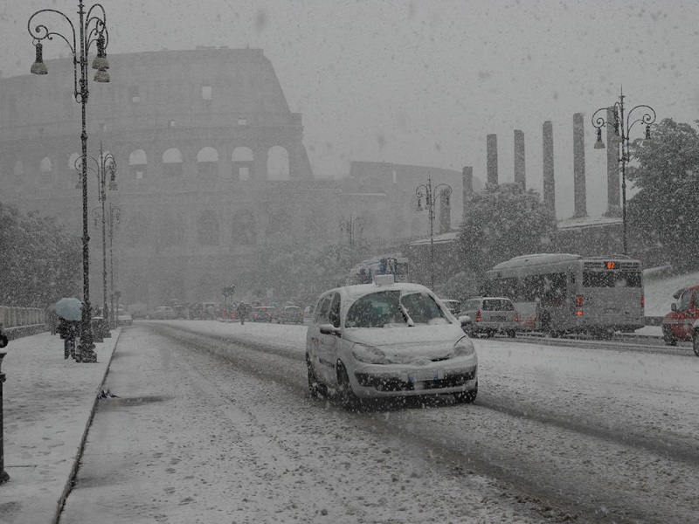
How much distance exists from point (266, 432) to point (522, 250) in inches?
2061

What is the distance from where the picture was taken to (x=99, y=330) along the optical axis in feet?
110

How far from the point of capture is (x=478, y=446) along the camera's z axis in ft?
25.5

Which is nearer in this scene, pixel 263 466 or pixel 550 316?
pixel 263 466

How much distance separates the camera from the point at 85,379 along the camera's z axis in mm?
16344

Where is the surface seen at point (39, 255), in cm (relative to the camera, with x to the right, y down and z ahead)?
(-2144, -45, 6012)

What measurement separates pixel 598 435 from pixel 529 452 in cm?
117

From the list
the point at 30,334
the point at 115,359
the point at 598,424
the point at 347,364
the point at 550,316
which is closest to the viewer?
the point at 598,424

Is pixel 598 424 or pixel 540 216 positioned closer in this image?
pixel 598 424

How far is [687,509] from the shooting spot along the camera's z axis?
17.5 ft

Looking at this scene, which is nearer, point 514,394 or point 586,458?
point 586,458

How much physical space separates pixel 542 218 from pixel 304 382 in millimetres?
48239

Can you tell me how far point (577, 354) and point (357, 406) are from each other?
11.2 metres

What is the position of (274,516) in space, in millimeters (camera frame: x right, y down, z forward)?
(-470, 1603, 5469)

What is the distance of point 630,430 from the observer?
853 cm

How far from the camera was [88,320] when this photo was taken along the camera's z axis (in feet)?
73.2

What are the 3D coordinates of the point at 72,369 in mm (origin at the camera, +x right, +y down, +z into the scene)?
(-6098, 2379, 19156)

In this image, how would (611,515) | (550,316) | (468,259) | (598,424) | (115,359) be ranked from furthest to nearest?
(468,259)
(550,316)
(115,359)
(598,424)
(611,515)

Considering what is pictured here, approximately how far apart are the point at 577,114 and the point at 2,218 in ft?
158

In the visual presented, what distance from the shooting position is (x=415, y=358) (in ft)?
33.9

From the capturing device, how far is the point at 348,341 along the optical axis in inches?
423

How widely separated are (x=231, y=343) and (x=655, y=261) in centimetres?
3211

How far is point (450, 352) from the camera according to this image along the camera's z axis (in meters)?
10.5
